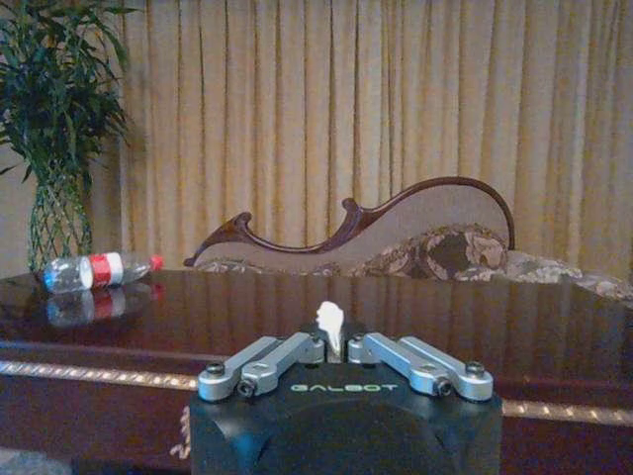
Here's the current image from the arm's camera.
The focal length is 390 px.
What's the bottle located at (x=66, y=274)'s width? 5.8 centimetres.
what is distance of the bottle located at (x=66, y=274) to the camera 67.8 centimetres.
